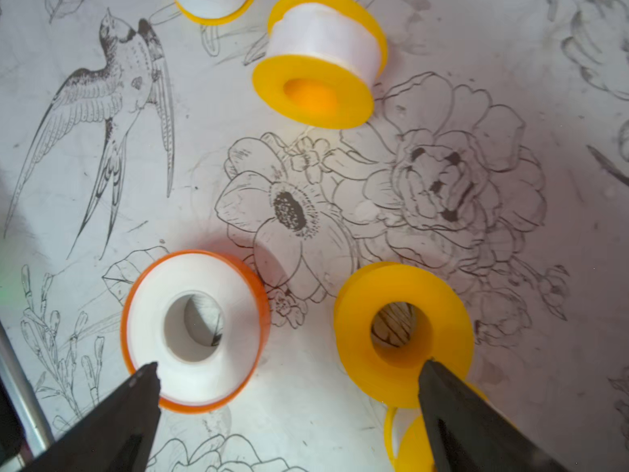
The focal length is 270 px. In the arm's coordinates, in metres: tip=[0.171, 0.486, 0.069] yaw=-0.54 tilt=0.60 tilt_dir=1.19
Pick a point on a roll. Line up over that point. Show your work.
Roll: at (314, 75)
Going straight down, the gripper lands at: (302, 337)
Error right in the image ~ 0.007 m
Error up in the image ~ 0.114 m
Image right, in the arm's axes = (cos(yaw), sin(yaw)) = (cos(-0.54), sin(-0.54)) = (0.858, -0.514)
Image up, in the arm's axes = (-sin(yaw), cos(yaw)) = (0.514, 0.858)
Move = error right * image right + error up * image up = 0.007 * (0.858, -0.514) + 0.114 * (0.514, 0.858) = (0.065, 0.094) m
New position = tip + move = (0.171, 0.486) + (0.065, 0.094) = (0.236, 0.580) m
Length of the move = sqrt(0.065**2 + 0.094**2) = 0.114 m
Lined up already (within 0.02 m)? 0.114 >= 0.02, so no
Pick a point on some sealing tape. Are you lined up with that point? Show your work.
Sealing tape: at (204, 375)
Going straight down, the gripper lands at: (302, 337)
Error right in the image ~ -0.046 m
Error up in the image ~ -0.013 m
Image right, in the arm's axes = (cos(yaw), sin(yaw)) = (cos(-0.54), sin(-0.54)) = (0.858, -0.514)
Image up, in the arm's axes = (-sin(yaw), cos(yaw)) = (0.514, 0.858)
Move = error right * image right + error up * image up = -0.046 * (0.858, -0.514) + (-0.013) * (0.514, 0.858) = (-0.046, 0.012) m
New position = tip + move = (0.171, 0.486) + (-0.046, 0.012) = (0.125, 0.498) m
Length of the move = sqrt((-0.046)**2 + 0.012**2) = 0.048 m
Lined up (within 0.02 m)? 0.048 >= 0.02, so no
